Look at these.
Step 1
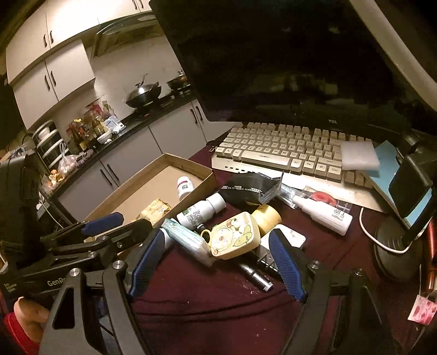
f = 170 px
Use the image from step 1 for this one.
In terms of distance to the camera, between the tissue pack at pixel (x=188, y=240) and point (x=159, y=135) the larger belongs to point (x=159, y=135).
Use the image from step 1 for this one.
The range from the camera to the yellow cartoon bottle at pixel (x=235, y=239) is 0.189 meters.
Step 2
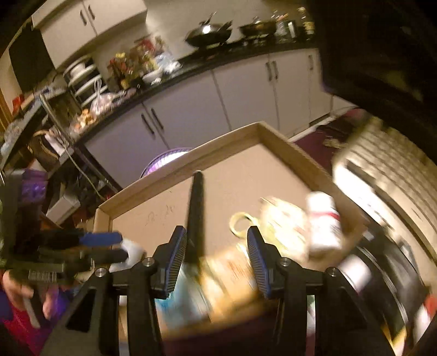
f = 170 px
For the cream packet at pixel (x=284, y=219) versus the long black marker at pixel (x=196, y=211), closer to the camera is the cream packet.
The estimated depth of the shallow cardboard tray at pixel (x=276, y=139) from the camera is 0.215 meters.
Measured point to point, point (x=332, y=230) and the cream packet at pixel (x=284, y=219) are 0.048 meters apart.
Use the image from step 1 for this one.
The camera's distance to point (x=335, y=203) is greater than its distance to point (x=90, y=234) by 0.053 meters.
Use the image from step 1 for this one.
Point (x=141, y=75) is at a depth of 1.230 meters.
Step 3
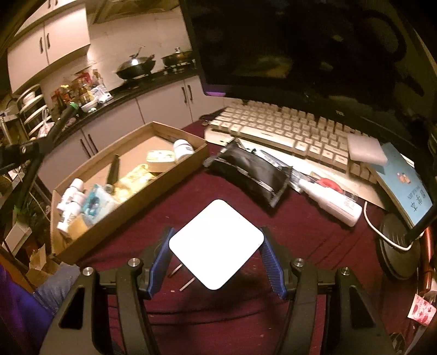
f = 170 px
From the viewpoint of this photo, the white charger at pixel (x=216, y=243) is 0.099 meters away.
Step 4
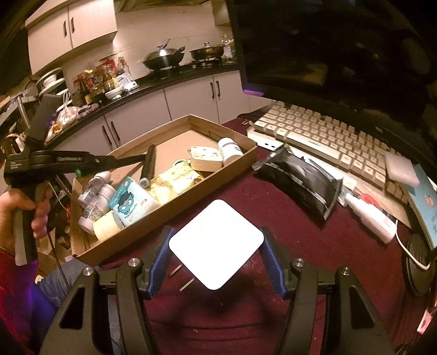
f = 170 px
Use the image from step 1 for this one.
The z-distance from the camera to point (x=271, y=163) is 0.307 meters.
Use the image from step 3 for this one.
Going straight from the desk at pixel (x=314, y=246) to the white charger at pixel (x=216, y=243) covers 0.134 meters.
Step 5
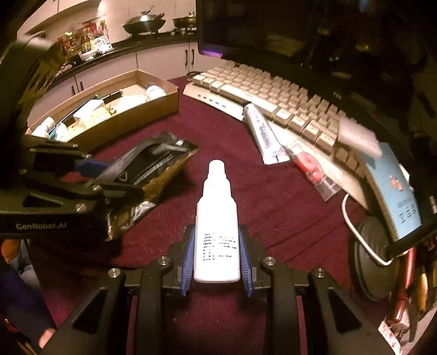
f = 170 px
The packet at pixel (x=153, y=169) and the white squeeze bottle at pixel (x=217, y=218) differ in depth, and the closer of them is the white squeeze bottle.
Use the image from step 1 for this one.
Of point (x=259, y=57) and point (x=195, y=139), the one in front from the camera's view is point (x=259, y=57).
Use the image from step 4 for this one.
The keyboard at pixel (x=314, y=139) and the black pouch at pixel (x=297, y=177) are 0.123 meters apart.
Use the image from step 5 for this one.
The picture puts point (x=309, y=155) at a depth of 0.193 meters.
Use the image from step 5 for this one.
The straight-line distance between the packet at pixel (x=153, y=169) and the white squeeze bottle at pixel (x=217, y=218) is 0.073 meters.
